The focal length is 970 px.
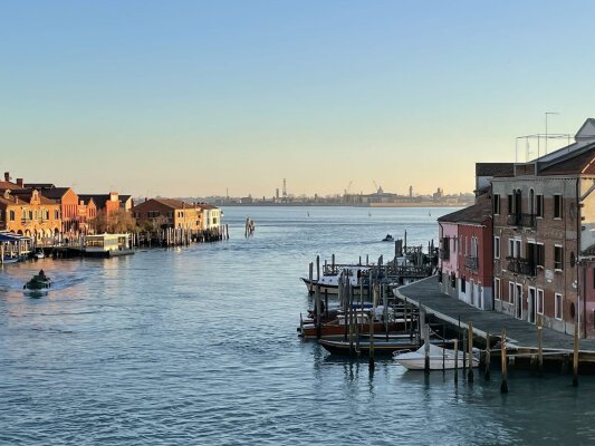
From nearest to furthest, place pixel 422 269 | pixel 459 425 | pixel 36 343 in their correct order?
pixel 459 425 → pixel 36 343 → pixel 422 269

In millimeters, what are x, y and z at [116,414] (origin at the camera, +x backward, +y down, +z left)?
(-32802, 6468, 6110)

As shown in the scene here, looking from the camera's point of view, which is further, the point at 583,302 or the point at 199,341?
the point at 199,341

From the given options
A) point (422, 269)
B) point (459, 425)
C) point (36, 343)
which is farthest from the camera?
point (422, 269)

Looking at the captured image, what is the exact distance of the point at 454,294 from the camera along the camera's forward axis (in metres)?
53.1

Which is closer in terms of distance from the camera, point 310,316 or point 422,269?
point 310,316

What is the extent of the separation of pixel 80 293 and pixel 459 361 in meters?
39.4

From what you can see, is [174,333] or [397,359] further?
[174,333]

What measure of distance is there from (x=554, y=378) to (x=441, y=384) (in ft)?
13.7

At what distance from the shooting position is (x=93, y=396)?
1392 inches

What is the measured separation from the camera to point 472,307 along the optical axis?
48.6 metres

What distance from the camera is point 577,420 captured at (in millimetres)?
31094

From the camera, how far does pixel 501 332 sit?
39.1 m

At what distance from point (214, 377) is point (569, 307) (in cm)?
1441

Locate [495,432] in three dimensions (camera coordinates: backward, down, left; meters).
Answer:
(-30.37, 6.54, -6.18)

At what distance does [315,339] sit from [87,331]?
41.0 ft

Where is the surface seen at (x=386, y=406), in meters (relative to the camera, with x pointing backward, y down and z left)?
(-33.91, 6.41, -3.12)

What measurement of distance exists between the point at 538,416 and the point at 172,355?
18.4m

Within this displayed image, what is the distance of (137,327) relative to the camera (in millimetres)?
53329

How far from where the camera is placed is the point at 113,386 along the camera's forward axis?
37.1 meters

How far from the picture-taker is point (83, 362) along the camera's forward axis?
4192 centimetres

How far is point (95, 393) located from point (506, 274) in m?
20.0

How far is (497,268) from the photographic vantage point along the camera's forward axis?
154 feet
